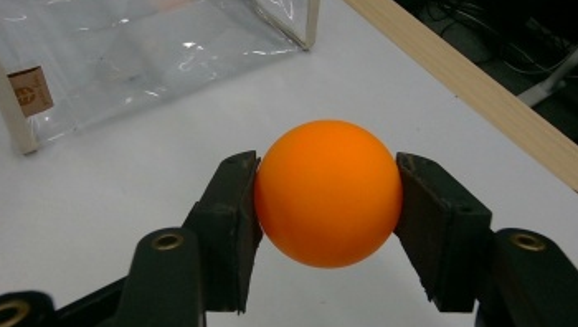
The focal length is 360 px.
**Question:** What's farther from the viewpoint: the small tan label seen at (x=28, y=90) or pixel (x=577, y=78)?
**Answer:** Pixel (x=577, y=78)

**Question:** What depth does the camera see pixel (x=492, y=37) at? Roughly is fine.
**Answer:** 1.57 metres

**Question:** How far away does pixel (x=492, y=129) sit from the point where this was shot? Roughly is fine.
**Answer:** 0.33 metres

